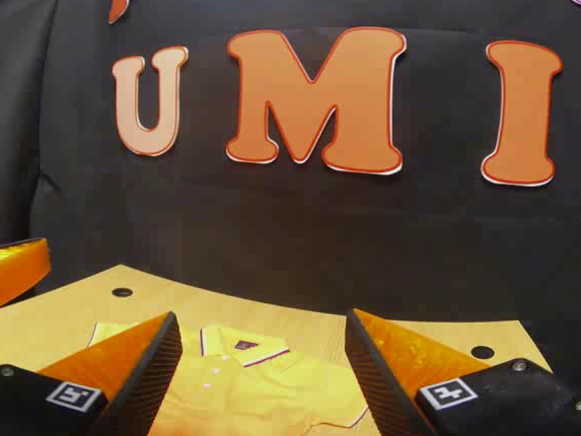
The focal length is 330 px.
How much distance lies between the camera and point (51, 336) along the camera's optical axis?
0.453 metres

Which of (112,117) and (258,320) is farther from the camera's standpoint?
(112,117)

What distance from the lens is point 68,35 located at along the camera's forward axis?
0.686 m

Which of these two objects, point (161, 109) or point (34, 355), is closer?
point (34, 355)

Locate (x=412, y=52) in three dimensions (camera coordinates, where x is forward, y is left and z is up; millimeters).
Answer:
(512, -242, 343)

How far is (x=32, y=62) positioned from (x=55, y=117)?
0.213 meters

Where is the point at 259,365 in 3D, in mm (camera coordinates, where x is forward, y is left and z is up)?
(485, 44, -277)

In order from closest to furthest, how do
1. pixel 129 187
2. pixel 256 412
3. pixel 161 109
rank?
pixel 256 412, pixel 161 109, pixel 129 187

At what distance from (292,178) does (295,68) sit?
25.8 centimetres

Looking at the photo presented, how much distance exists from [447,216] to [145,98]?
0.772m

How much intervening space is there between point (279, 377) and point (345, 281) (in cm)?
30.5

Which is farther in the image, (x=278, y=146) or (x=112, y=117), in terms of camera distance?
(x=112, y=117)

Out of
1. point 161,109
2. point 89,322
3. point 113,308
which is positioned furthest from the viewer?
point 161,109

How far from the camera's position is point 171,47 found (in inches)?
25.67

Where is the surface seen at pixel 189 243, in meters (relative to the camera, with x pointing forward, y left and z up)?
(0.804, 0.256, -0.080)

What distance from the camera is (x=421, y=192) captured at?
1.952 ft

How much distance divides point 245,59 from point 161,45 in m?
0.254

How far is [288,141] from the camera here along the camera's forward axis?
0.643 m

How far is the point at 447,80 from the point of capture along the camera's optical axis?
1.671 ft

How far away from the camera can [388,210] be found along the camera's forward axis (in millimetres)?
625

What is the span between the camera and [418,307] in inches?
26.25

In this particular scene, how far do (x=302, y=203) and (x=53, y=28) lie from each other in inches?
40.13

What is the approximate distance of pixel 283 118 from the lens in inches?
24.80
